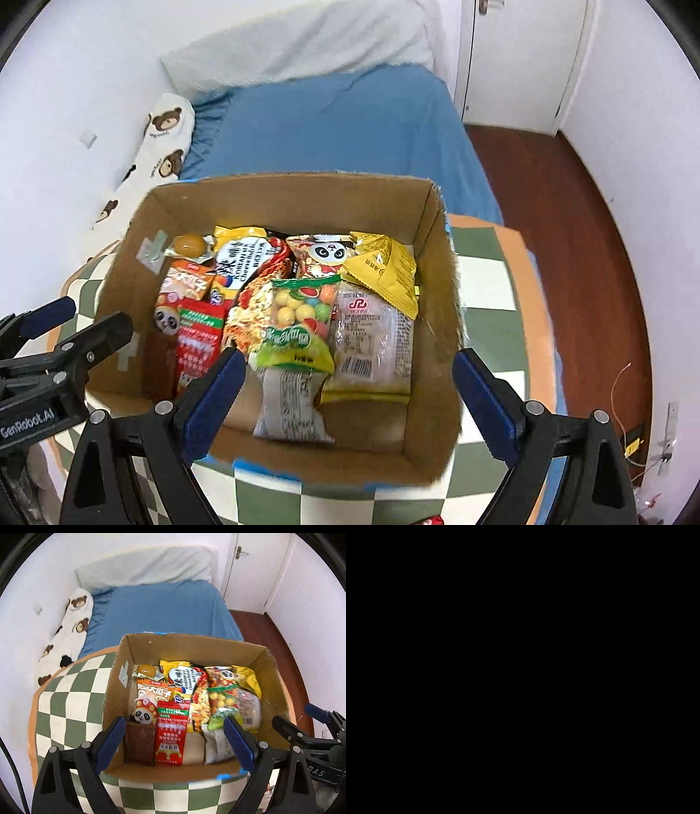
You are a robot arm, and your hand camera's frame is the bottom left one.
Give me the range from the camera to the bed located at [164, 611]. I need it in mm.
Its depth is about 923 mm.
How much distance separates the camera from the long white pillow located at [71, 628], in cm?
Around 79.6 cm.
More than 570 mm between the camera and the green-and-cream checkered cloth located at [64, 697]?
no
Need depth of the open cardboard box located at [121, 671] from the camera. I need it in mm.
Its depth is about 238 mm.
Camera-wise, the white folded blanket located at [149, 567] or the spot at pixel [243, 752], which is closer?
The spot at pixel [243, 752] sits closer.
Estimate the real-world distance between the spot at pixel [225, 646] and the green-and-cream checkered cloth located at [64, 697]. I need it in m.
0.426 m or so.
